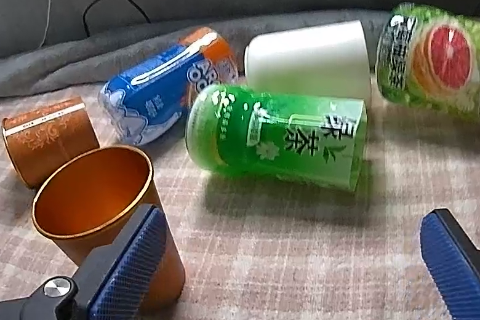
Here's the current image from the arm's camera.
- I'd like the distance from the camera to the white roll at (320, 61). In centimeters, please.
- 28.2 cm
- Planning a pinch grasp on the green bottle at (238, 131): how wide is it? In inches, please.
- 2.1 in
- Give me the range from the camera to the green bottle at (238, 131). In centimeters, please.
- 24.1 cm
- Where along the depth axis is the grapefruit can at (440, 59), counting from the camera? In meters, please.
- 0.253 m
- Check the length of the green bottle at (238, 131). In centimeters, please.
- 11.6 cm
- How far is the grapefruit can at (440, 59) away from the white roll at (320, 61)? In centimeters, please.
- 8.9 cm
